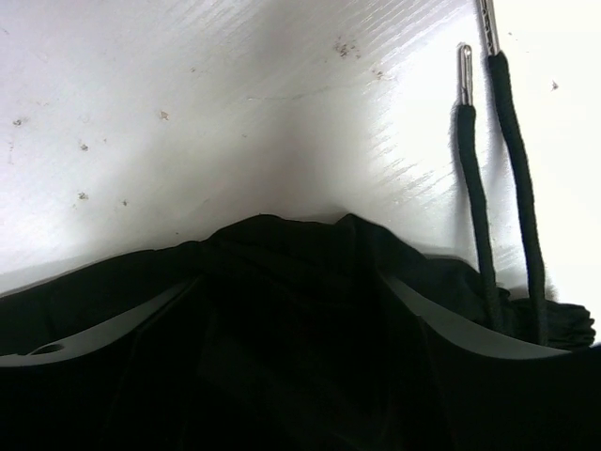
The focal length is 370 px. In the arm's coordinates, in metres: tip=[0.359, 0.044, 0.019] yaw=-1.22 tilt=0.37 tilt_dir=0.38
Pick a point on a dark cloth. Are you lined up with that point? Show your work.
Dark cloth: pixel (274, 354)
Where the gripper would land: (289, 276)
Offset right in the picture ≈ -0.006 m
Offset up in the picture ≈ -0.025 m
Picture right, in the arm's axes = (cos(yaw), sin(yaw)) = (cos(-1.22), sin(-1.22)) = (0.344, -0.939)
Picture up, in the arm's axes = (-sin(yaw), cos(yaw)) = (0.939, 0.344)
Move = offset right * picture right + offset up * picture up = -0.006 * (0.344, -0.939) + (-0.025) * (0.939, 0.344) = (-0.026, -0.003) m
Goal = tip + move = (0.359, 0.044) + (-0.026, -0.003) = (0.333, 0.041) m
Distance to move = sqrt((-0.026)^2 + (-0.003)^2) = 0.026 m
Lined up (within 0.02 m)? 0.026 >= 0.02, so no
